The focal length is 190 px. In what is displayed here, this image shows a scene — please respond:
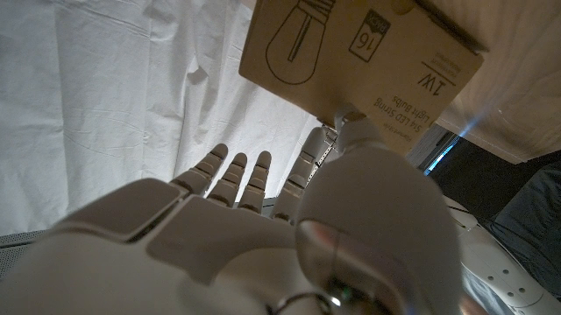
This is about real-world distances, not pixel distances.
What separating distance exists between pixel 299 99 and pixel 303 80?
12 mm

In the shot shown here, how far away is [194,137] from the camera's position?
0.751m

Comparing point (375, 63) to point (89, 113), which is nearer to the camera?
point (375, 63)

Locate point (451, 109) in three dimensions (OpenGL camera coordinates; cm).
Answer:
(32.1, 8.9, -35.7)

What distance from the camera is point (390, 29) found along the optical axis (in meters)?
0.123

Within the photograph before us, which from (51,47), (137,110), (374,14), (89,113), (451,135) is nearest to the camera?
(374,14)

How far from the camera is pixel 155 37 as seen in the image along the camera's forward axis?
0.551 meters

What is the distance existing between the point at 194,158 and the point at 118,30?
1.424 ft

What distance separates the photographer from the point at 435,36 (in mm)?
125

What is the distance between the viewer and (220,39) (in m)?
0.647

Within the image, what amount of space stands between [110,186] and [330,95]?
86.6cm

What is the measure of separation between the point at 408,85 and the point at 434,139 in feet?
6.549

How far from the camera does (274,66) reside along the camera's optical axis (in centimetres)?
13.1

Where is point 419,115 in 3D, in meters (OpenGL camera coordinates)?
(0.109, 0.033, -0.148)

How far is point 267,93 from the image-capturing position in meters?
0.847

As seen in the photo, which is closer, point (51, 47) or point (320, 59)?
point (320, 59)

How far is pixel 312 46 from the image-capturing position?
12.7cm

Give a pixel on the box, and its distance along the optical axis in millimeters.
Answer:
[351, 52], 129 millimeters
